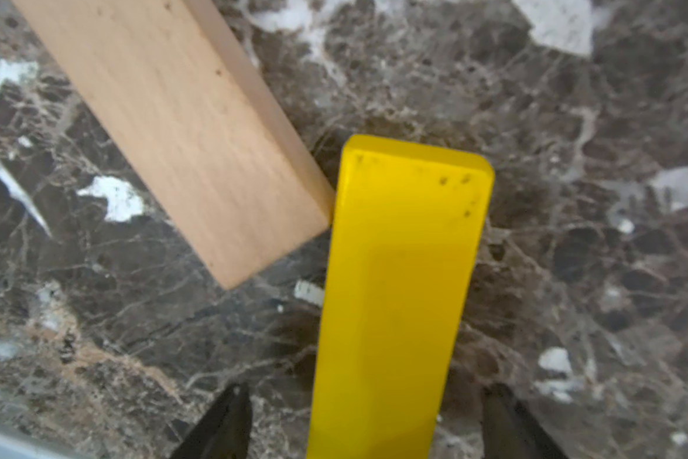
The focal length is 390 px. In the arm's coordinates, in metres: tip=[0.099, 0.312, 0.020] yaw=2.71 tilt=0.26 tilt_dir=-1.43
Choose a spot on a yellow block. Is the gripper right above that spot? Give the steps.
Yellow block: pixel (398, 317)
Going straight down, the gripper lands at: (366, 407)
Offset right in the picture ≈ 0.007 m
Offset up in the picture ≈ 0.025 m
Picture right, in the arm's axes = (cos(yaw), sin(yaw)) = (cos(2.71), sin(2.71)) = (-0.908, 0.418)
Picture up, in the arm's axes = (-sin(yaw), cos(yaw)) = (-0.418, -0.908)
Move = offset right · picture right + offset up · picture up = 0.007 · (-0.908, 0.418) + 0.025 · (-0.418, -0.908) = (-0.017, -0.020) m
Goal = tip + move = (0.099, 0.312) + (-0.017, -0.020) = (0.082, 0.292) m
Distance to move = √((-0.017)² + (-0.020)²) = 0.026 m
Lined up (within 0.02 m)? 0.026 ≥ 0.02, so no
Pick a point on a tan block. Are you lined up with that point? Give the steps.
Tan block: pixel (128, 54)
Going straight down, the gripper lands at: (366, 407)
Offset right in the picture ≈ -0.047 m
Offset up in the picture ≈ 0.076 m
Picture right, in the arm's axes = (cos(yaw), sin(yaw)) = (cos(2.71), sin(2.71)) = (-0.908, 0.418)
Picture up, in the arm's axes = (-sin(yaw), cos(yaw)) = (-0.418, -0.908)
Move = offset right · picture right + offset up · picture up = -0.047 · (-0.908, 0.418) + 0.076 · (-0.418, -0.908) = (0.011, -0.089) m
Goal = tip + move = (0.099, 0.312) + (0.011, -0.089) = (0.110, 0.223) m
Distance to move = √(0.011² + (-0.089)²) = 0.090 m
Lined up (within 0.02 m)? 0.090 ≥ 0.02, so no
